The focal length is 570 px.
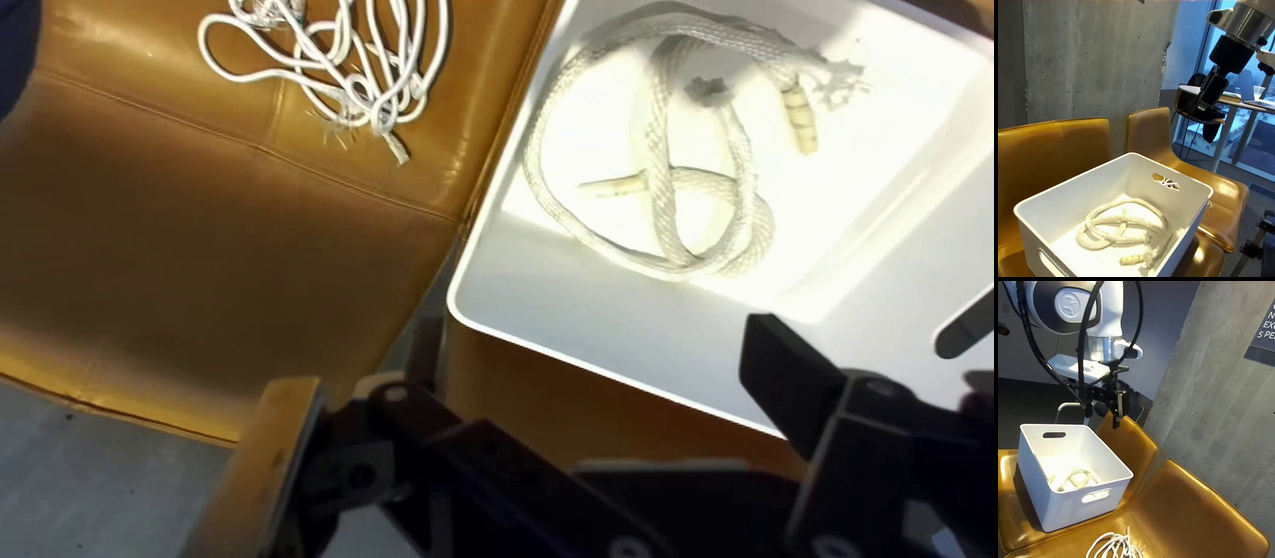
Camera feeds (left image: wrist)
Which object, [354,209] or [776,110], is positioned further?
[354,209]

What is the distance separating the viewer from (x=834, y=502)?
7.9cm

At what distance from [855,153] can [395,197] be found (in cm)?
39.9

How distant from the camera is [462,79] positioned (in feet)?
1.606

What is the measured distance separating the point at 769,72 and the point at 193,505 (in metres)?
0.570

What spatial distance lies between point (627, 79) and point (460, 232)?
0.200 m

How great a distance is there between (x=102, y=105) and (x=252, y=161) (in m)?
0.138

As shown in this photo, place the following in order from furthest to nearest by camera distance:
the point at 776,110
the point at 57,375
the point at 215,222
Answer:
1. the point at 215,222
2. the point at 776,110
3. the point at 57,375

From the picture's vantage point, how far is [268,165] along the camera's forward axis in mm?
543

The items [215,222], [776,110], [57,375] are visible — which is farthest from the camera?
[215,222]

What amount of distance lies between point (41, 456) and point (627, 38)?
1.867ft

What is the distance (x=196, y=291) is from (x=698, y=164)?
421 mm

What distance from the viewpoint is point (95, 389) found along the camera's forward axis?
1.278ft

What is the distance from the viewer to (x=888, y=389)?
0.115 m

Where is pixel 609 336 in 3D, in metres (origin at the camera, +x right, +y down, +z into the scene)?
(0.094, 0.049, 0.475)

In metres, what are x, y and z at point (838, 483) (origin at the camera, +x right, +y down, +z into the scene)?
(0.050, 0.030, 0.082)

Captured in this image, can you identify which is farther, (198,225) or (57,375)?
(198,225)

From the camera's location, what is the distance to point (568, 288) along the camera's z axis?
0.506 metres

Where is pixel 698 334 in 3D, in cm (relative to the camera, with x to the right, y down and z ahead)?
(18.6, 5.0, 52.2)

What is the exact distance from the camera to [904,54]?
0.417 meters

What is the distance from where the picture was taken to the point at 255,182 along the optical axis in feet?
1.749

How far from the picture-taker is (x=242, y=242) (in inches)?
19.18
